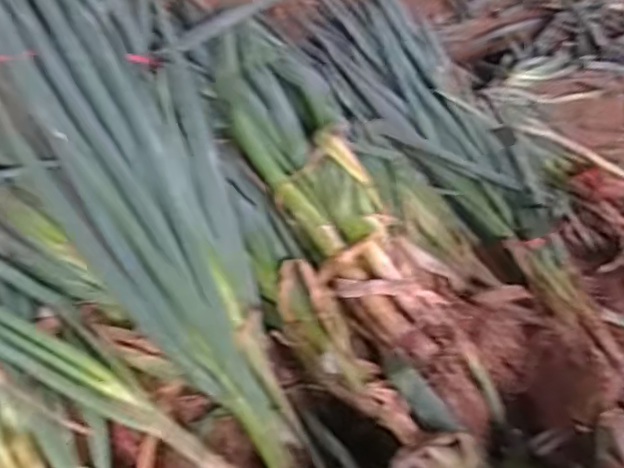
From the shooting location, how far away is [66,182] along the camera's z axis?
2.516 feet

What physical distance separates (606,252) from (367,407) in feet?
1.928

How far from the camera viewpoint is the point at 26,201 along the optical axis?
782mm

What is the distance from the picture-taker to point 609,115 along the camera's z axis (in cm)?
151.6

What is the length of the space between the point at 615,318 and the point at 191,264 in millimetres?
704

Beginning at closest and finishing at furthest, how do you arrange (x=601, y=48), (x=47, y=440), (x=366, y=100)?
(x=47, y=440)
(x=366, y=100)
(x=601, y=48)

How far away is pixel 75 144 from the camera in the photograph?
0.765 meters

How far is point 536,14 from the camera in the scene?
187.4 cm

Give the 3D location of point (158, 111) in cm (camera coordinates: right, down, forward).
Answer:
(-21.6, -17.2, 89.7)

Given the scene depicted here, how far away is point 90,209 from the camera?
763 mm

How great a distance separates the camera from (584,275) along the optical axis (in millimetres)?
1074

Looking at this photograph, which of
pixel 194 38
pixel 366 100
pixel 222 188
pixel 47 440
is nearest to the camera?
pixel 47 440

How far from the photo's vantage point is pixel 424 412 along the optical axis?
73.5 cm

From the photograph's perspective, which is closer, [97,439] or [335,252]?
[97,439]

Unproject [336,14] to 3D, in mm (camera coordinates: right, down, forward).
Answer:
(52, -467, 1358)

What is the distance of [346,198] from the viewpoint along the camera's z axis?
2.913 ft

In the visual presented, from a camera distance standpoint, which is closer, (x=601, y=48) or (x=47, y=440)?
(x=47, y=440)

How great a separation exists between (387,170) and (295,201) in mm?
195

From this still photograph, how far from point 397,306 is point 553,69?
3.503 feet

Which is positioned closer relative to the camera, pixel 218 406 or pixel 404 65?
pixel 218 406

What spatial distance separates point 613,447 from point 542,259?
0.317m

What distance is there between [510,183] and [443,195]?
0.387 feet

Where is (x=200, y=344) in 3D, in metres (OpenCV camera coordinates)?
(-0.131, 0.130, 0.752)
